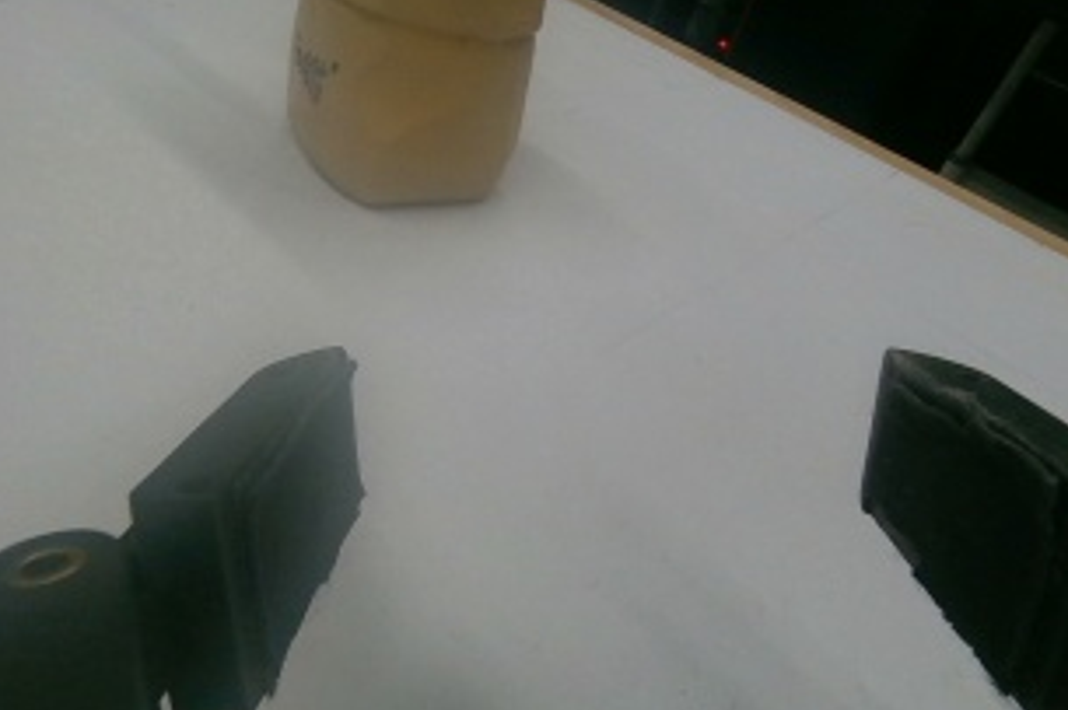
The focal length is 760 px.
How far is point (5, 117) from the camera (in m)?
0.23
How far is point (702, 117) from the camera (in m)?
0.40
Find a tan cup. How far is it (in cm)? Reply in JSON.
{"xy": [414, 75], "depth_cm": 21.4}
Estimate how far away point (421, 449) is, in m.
0.17
